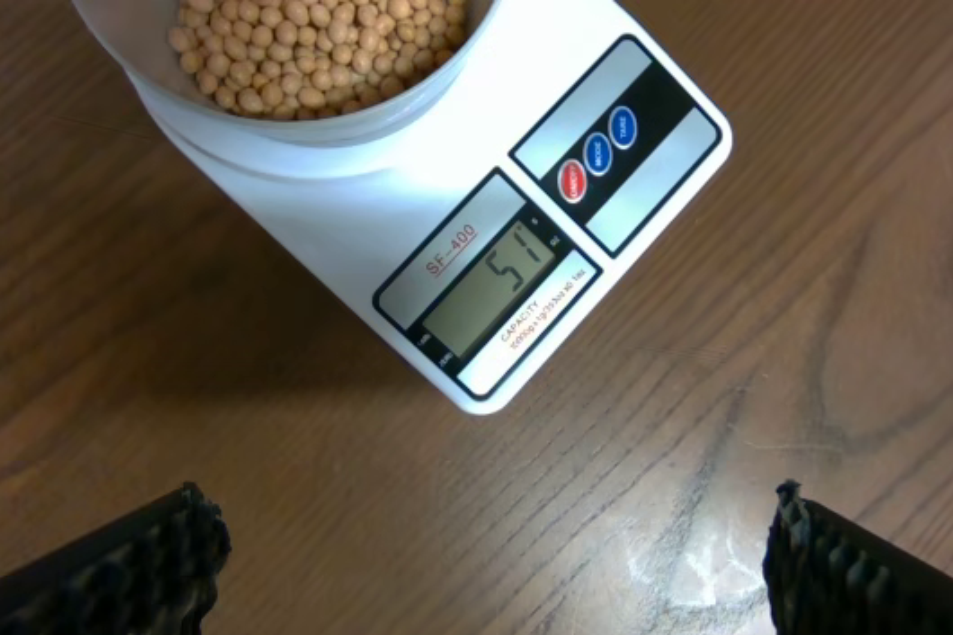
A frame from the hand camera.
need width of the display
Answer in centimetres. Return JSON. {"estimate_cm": 1.8}
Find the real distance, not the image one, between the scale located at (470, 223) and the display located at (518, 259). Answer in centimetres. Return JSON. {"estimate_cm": 2.2}
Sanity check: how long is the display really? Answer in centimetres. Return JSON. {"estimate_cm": 5.1}
